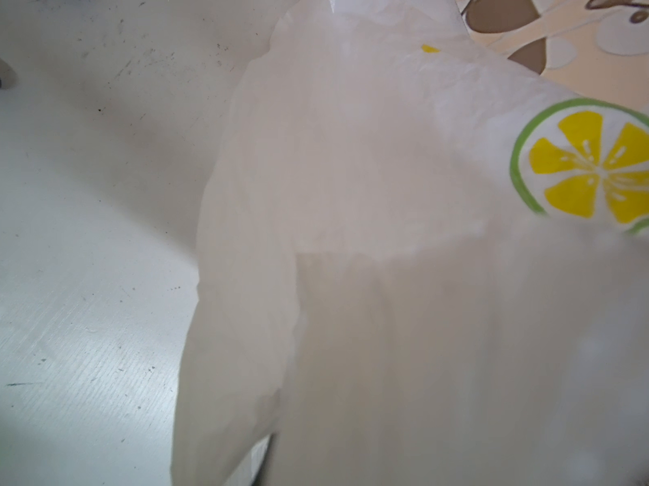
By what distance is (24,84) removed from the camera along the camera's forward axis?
15.6 centimetres

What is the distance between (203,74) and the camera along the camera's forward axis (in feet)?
0.72

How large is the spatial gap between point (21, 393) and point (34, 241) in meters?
0.09

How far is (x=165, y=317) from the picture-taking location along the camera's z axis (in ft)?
0.70

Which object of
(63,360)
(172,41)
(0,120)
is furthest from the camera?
(172,41)

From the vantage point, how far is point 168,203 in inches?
8.28

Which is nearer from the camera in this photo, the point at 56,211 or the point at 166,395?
the point at 56,211

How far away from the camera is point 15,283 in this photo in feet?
0.52

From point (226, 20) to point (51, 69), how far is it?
0.14 metres

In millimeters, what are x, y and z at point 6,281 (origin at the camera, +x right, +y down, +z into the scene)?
(-201, 23, 156)

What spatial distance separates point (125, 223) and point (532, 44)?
0.65 meters

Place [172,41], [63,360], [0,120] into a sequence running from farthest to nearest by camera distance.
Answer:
[172,41] → [63,360] → [0,120]

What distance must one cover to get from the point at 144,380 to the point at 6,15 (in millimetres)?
244

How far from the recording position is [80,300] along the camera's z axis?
0.588 feet

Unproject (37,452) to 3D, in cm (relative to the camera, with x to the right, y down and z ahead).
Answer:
(-19.6, 13.3, 17.0)

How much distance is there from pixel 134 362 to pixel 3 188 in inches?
5.43

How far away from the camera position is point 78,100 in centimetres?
17.3

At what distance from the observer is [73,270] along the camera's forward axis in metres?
0.18

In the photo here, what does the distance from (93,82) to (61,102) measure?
0.02 m

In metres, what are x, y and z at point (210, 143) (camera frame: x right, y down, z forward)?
(-0.100, -0.081, 0.228)

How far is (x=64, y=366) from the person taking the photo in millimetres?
176

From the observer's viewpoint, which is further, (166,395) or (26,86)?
(166,395)

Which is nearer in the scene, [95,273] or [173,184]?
[95,273]
